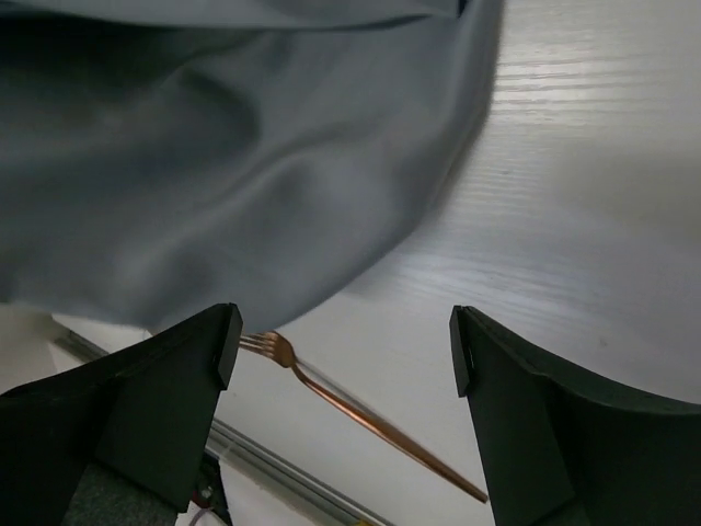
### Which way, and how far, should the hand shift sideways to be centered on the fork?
Close to 63mm to the left.

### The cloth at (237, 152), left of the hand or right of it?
The cloth? left.

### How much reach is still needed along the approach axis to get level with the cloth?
The cloth is 117mm ahead.

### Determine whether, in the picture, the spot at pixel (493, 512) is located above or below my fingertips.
In the picture, the spot at pixel (493, 512) is below the fingertips.

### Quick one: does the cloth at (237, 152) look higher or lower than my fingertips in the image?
The cloth at (237, 152) is higher in the image.

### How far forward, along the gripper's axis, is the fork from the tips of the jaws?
Approx. 79mm.

